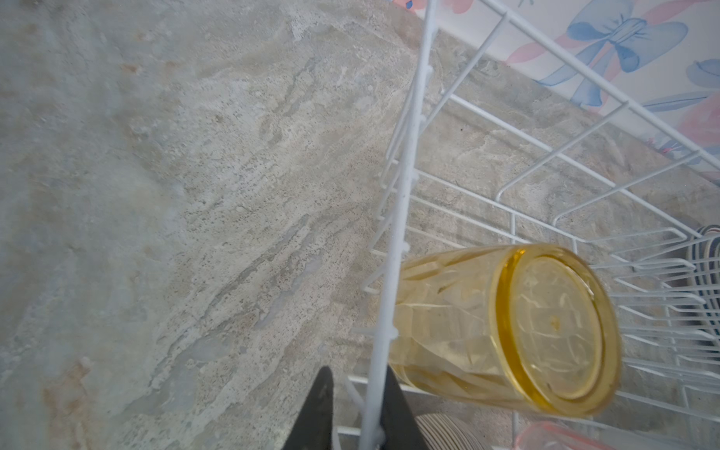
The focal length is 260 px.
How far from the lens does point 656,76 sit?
1.267 feet

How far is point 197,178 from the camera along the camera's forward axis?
0.586 ft

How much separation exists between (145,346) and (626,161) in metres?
0.603

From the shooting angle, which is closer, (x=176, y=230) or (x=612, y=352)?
(x=612, y=352)

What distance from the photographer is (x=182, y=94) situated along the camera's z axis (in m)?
0.191

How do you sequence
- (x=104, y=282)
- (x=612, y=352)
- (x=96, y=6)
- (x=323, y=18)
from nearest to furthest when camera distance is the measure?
(x=612, y=352) < (x=104, y=282) < (x=96, y=6) < (x=323, y=18)

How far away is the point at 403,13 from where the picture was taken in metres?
0.310

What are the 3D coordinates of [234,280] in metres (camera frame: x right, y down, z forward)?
(-0.083, 0.034, 0.170)

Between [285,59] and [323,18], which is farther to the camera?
[323,18]

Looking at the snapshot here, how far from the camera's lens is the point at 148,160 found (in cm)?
17.1

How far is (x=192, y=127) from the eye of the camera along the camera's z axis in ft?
0.614

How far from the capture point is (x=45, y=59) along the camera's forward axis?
167 mm

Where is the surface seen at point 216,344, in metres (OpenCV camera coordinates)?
(-0.088, 0.068, 0.156)

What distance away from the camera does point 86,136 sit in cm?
16.2

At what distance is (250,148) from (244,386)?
152 mm

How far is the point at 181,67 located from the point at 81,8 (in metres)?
0.070

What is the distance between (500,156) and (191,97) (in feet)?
1.000
